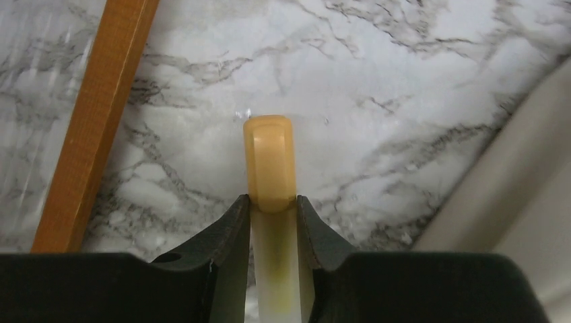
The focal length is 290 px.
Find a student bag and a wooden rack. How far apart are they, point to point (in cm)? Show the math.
Student bag: pixel (511, 182), depth ≈ 15.2 cm
Wooden rack: pixel (94, 121), depth ≈ 14.0 cm
Difference in the image plane ≈ 21.3 cm
Depth difference = 15.2 - 14.0 = 1.2 cm
Distance = √(difference in the image plane² + depth difference²) = √(21.3² + 1.2²) = 21.3 cm
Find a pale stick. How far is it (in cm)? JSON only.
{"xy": [269, 158], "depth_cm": 13.5}
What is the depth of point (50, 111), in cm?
15.6
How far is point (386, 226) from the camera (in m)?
0.185
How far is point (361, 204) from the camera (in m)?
0.181
